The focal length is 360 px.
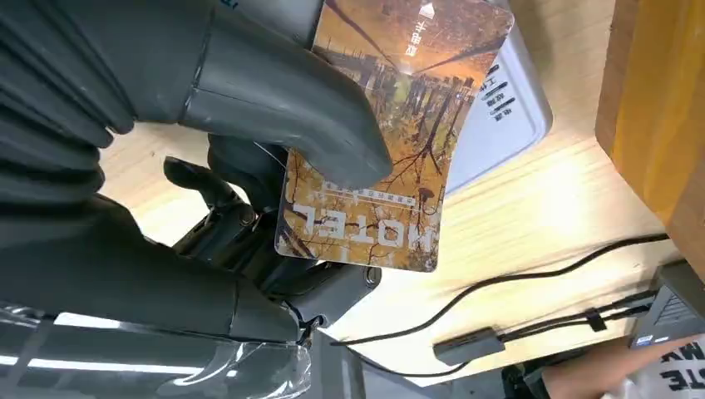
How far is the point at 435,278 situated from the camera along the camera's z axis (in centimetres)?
35.1

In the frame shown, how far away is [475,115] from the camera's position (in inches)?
6.17

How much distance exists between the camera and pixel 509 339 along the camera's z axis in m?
0.51

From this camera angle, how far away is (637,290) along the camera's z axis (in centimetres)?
43.6

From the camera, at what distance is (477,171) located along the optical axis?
17.8 cm

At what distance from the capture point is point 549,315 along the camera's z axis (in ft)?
1.54

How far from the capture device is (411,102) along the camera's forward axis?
133 mm

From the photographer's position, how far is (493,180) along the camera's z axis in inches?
9.89
